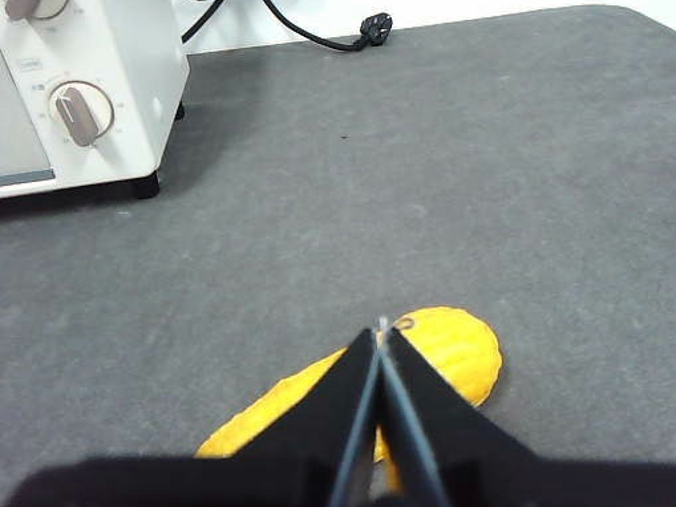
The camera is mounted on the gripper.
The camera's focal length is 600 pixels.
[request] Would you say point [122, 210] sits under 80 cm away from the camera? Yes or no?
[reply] Yes.
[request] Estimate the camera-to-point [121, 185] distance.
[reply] 46.1 cm.
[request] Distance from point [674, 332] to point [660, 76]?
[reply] 35.2 cm.
